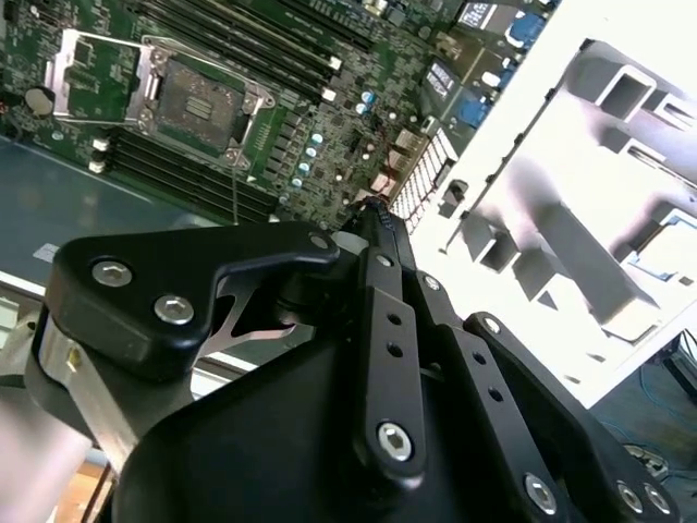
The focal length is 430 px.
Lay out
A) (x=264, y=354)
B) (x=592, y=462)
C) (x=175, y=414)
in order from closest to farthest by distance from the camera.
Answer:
(x=175, y=414)
(x=592, y=462)
(x=264, y=354)

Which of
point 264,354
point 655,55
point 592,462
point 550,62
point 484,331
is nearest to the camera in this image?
point 592,462

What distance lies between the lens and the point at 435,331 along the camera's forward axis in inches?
4.13

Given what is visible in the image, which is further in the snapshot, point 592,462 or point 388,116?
point 388,116

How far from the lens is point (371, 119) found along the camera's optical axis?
0.332 meters

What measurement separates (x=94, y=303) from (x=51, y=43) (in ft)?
1.126

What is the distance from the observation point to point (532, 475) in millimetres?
69

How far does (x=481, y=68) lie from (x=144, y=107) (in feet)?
0.828

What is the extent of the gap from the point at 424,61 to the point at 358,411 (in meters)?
0.299

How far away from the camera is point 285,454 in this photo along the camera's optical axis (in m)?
0.062

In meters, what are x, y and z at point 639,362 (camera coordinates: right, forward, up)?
(0.331, 0.482, -0.118)

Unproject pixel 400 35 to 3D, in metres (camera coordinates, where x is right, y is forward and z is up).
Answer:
(0.037, 0.302, 0.157)

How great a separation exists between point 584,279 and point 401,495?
303 millimetres

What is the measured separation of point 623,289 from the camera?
27.3 centimetres

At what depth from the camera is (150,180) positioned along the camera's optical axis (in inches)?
14.34

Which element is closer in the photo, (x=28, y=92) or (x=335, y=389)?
(x=335, y=389)

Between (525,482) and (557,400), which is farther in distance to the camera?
(557,400)

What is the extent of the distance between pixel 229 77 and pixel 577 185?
0.300 metres

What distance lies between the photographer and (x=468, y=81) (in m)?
0.215

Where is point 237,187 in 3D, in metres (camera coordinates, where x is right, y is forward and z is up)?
(-0.092, 0.366, 0.059)

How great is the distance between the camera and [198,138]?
34.3 cm

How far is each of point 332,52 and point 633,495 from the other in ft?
1.001

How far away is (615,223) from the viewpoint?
387 mm
